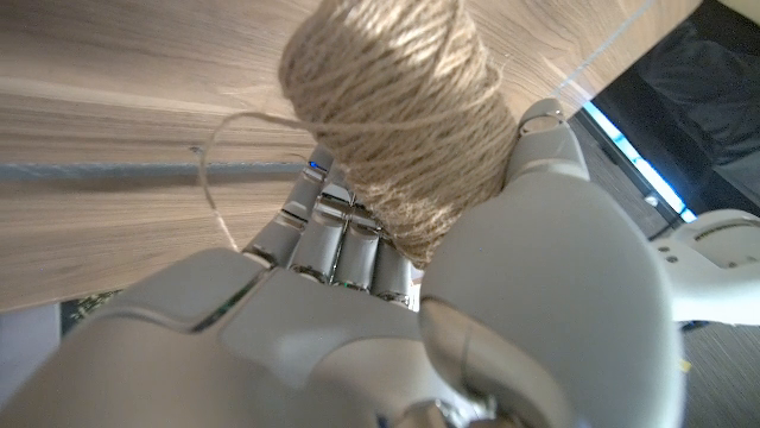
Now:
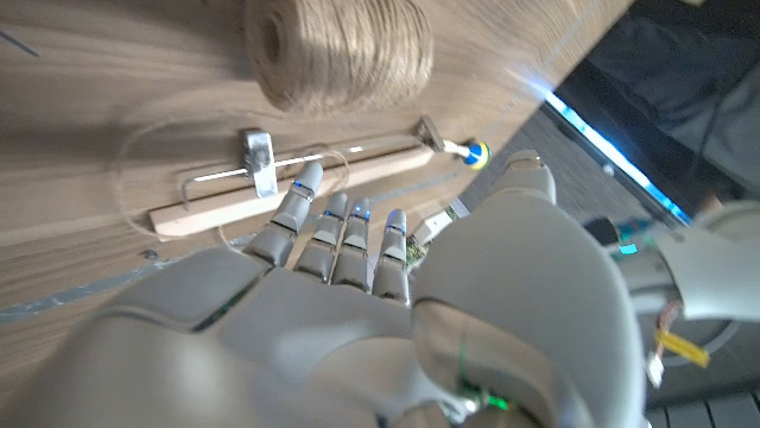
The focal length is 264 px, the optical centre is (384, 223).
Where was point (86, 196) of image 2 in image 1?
[161, 77]
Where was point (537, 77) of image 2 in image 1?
[577, 76]
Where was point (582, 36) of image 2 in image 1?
[631, 39]
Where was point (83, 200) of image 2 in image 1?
[159, 80]
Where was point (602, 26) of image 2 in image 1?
[656, 33]
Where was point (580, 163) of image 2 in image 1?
[618, 189]
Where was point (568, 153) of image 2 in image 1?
[607, 178]
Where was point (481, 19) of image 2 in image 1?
out of view
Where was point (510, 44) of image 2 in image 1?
[548, 28]
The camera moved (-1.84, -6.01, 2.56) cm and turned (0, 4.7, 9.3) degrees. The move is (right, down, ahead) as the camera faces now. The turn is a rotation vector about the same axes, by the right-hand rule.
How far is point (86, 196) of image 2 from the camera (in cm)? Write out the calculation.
Match in image 1: (161, 77)
Lens distortion: small, but non-square pixels can throw off triangulation
Depth by eye ~ 16.9 cm
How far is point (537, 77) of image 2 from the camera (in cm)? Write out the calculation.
Match in image 1: (577, 76)
Lens distortion: small, but non-square pixels can throw off triangulation
Depth by eye ~ 56.4 cm
